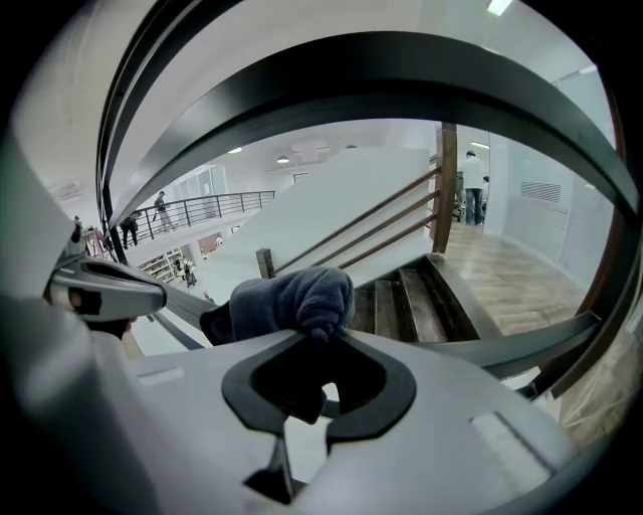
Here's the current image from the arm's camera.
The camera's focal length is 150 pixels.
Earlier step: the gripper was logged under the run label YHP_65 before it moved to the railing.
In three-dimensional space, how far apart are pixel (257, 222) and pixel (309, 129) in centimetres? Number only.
523.2
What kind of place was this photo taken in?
It was taken indoors, by a staircase in a bright building with white walls.
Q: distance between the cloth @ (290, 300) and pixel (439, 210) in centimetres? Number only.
152.3
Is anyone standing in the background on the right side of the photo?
Yes, a person is standing there in the background.
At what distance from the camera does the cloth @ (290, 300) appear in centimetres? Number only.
11.1
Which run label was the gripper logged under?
The gripper was logged under the run label YHP_65.
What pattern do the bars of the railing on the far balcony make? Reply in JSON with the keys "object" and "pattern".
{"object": "balcony railing", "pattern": "evenly spaced dark bars"}
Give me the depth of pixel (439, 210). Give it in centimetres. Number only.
113.5
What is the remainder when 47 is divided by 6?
The remainder is 5.
